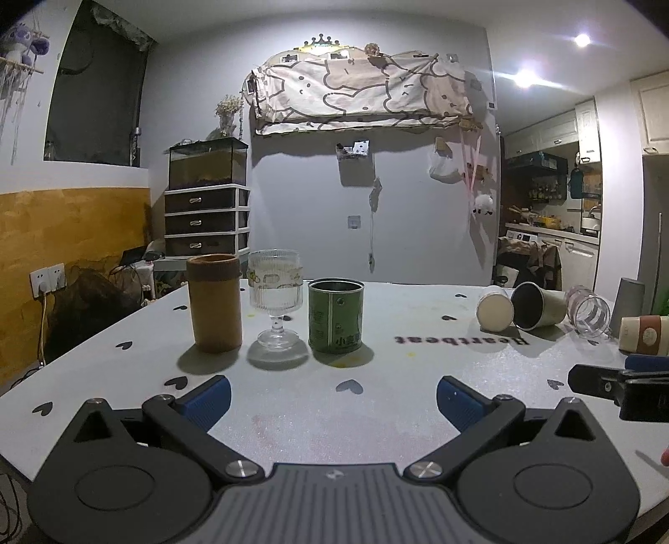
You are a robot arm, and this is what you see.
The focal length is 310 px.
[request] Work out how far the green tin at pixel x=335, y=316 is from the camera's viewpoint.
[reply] 0.385 m or so.
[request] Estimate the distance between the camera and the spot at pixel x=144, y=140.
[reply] Approximately 1.230 m.
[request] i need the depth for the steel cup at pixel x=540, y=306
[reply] I'd say 0.439 m.
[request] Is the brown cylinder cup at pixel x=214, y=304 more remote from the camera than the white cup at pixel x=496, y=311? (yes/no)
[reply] no
